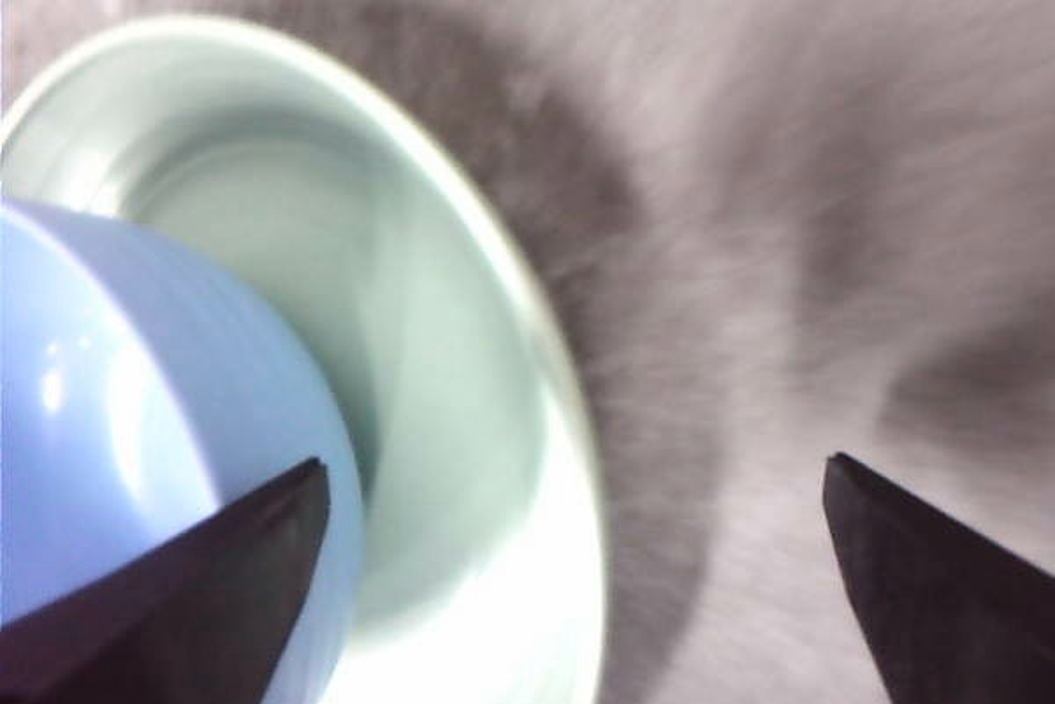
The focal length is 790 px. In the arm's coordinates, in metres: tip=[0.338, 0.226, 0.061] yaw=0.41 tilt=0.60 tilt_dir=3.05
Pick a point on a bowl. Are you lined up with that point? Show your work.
Bowl: pixel (102, 430)
Going straight down, the gripper lands at: (667, 435)
Gap right in the image ≈ -0.138 m
Gap up in the image ≈ -0.013 m
Image right, in the arm's axes = (cos(yaw), sin(yaw)) = (cos(0.41), sin(0.41)) = (0.917, 0.399)
Image up, in the arm's axes = (-sin(yaw), cos(yaw)) = (-0.399, 0.917)
Move = gap right × image right + gap up × image up = -0.138 × (0.917, 0.399) + (-0.013) × (-0.399, 0.917) = (-0.121, -0.067) m
Goal = tip + move = (0.338, 0.226) + (-0.121, -0.067) = (0.217, 0.159) m
Distance to move = √((-0.121)² + (-0.067)²) = 0.138 m
Lined up (within 0.02 m)? 0.138 ≥ 0.02, so no
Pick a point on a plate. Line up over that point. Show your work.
Plate: pixel (217, 134)
Going straight down, the gripper lands at: (667, 435)
Gap right in the image ≈ -0.120 m
Gap up in the image ≈ 0.061 m
Image right, in the arm's axes = (cos(yaw), sin(yaw)) = (cos(0.41), sin(0.41)) = (0.917, 0.399)
Image up, in the arm's axes = (-sin(yaw), cos(yaw)) = (-0.399, 0.917)
Move = gap right × image right + gap up × image up = -0.120 × (0.917, 0.399) + 0.061 × (-0.399, 0.917) = (-0.134, 0.008) m
Goal = tip + move = (0.338, 0.226) + (-0.134, 0.008) = (0.204, 0.234) m
Distance to move = √((-0.134)² + 0.008²) = 0.134 m
Lined up before moving (within 0.02 m)? 0.134 ≥ 0.02, so no
